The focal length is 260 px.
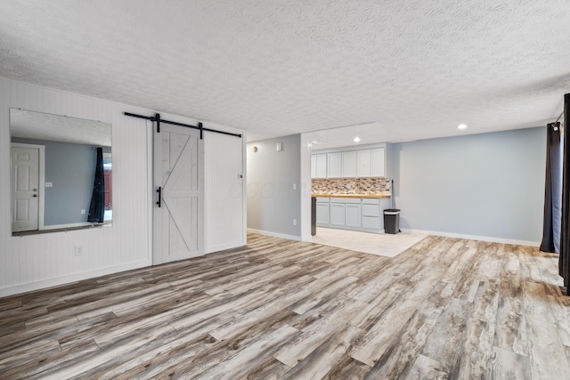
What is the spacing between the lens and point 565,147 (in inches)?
126

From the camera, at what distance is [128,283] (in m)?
3.41

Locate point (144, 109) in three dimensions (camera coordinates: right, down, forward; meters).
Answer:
(-2.18, -1.26, 4.10)

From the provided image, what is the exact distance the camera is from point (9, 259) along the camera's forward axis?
119 inches

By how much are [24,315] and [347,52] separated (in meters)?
3.96

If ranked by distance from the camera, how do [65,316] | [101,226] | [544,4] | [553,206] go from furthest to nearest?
[553,206] > [101,226] > [65,316] > [544,4]

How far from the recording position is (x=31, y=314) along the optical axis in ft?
8.52

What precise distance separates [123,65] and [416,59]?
284cm

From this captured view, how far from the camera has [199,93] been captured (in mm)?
3422

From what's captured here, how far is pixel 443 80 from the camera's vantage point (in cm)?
296

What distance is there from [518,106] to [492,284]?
103 inches

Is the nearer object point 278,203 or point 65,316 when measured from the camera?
point 65,316

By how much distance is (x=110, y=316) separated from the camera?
2564 millimetres

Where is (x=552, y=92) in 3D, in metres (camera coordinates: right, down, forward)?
(3.39, -1.23, 3.34)

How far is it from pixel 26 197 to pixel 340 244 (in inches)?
201

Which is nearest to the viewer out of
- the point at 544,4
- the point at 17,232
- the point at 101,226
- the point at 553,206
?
the point at 544,4

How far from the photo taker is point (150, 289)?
3211mm

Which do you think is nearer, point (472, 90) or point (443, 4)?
point (443, 4)

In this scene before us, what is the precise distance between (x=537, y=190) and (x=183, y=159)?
6.93 metres

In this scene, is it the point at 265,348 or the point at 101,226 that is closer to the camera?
the point at 265,348

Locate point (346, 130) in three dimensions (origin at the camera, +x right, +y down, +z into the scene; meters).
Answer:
(1.28, -1.25, 5.55)

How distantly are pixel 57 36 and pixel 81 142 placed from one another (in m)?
1.81

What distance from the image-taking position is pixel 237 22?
1.94 meters
